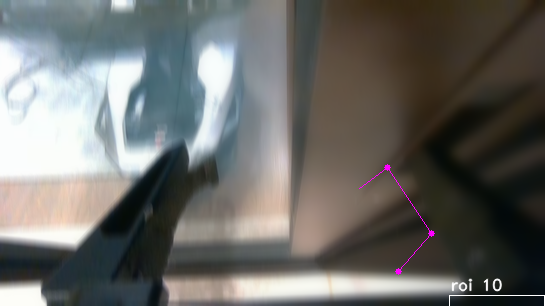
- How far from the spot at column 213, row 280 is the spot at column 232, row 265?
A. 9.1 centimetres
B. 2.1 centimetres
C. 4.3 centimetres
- A
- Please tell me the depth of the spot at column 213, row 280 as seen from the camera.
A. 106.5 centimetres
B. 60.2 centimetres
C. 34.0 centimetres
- A
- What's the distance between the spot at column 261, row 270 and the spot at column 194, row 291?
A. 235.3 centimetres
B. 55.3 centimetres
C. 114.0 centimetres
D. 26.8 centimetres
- D
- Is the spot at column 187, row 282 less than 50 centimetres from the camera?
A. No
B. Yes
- A
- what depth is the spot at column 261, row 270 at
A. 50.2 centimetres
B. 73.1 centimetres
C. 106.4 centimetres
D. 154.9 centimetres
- C
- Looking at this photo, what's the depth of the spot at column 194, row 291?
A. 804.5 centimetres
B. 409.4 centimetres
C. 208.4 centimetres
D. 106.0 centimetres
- D
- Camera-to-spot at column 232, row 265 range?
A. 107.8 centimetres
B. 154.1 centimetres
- A
